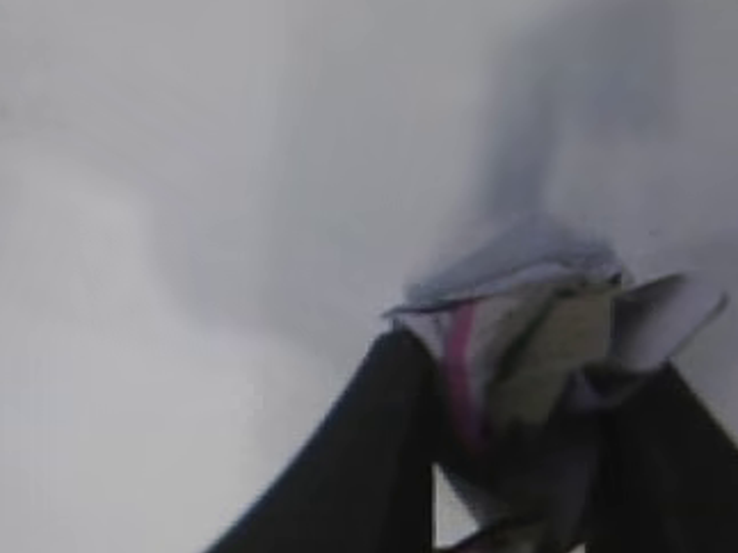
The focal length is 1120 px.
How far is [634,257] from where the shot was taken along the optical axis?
0.387 ft

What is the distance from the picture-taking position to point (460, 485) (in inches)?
4.20

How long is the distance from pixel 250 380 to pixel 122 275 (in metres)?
0.02

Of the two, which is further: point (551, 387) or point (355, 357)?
point (355, 357)

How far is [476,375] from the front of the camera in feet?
0.32

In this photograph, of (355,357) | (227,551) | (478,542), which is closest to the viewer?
(227,551)

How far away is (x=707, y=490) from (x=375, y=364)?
0.04 meters

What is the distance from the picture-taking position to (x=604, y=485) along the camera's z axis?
0.11 m

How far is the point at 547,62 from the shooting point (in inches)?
4.37

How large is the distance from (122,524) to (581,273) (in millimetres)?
68

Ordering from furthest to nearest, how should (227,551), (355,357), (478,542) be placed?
(355,357) > (478,542) > (227,551)

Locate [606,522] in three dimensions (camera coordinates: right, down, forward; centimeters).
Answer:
(2.2, 2.3, 10.8)

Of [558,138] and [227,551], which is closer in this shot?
[227,551]

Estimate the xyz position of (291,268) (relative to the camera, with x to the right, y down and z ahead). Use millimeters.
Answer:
(-9, -1, 127)

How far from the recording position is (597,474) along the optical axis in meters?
0.10

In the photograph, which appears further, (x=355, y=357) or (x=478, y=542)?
(x=355, y=357)

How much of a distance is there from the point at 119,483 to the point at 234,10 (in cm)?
6.1

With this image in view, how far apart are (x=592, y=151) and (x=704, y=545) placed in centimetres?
4.7

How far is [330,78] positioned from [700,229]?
4.2 cm

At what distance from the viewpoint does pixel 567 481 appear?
103 mm

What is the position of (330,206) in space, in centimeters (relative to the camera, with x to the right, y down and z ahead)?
(-0.4, -0.8, 12.3)

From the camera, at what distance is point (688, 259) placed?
117 mm

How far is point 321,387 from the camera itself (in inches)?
5.25
